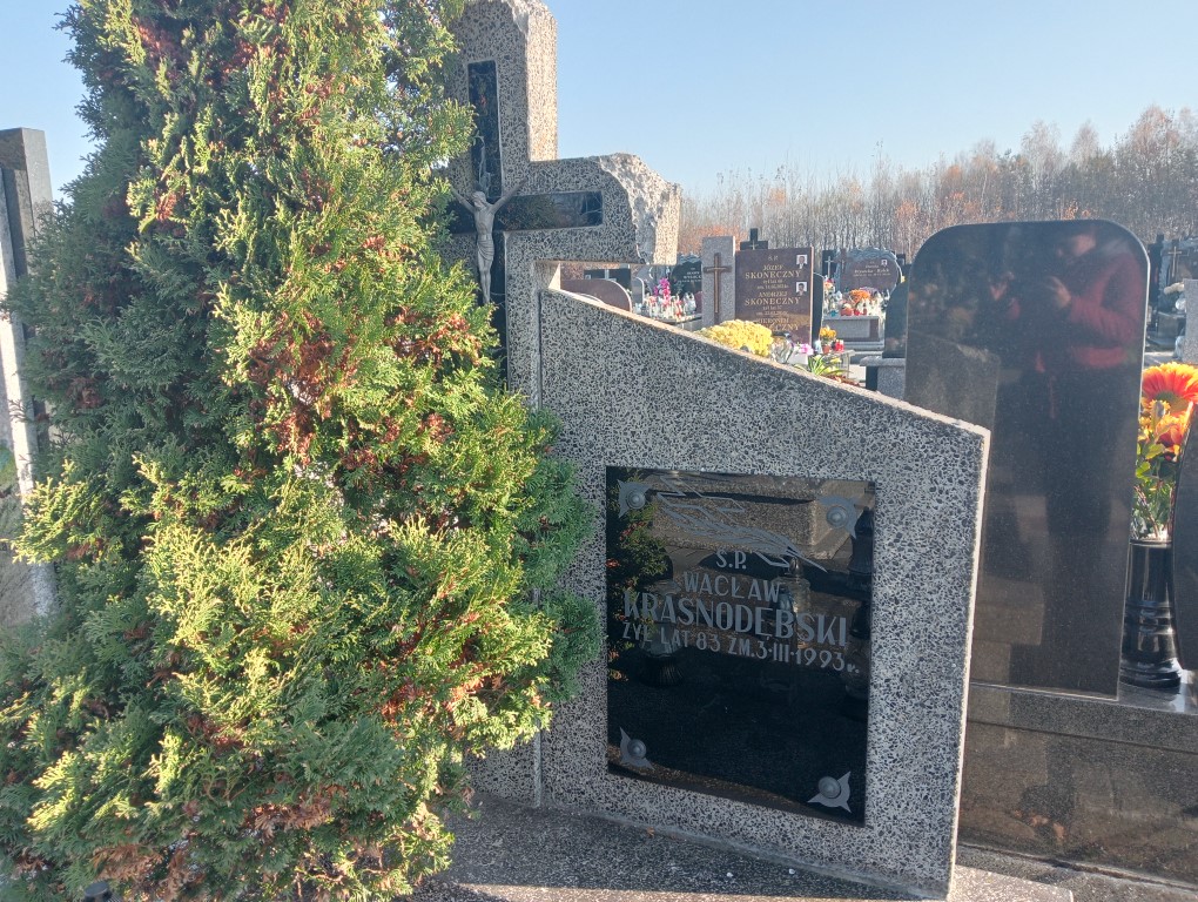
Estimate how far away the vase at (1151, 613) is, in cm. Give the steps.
Opposite edges: (1157, 540), (1150, 688)
Actual size ≈ 32.6 cm
Apparent size = √((1157 − 1150)² + (688 − 540)²) = 148 px
Focal length ≈ 970 px
Depth = focal length × actual size / apparent size = 970 × 32.6 / 148 = 213.7 cm
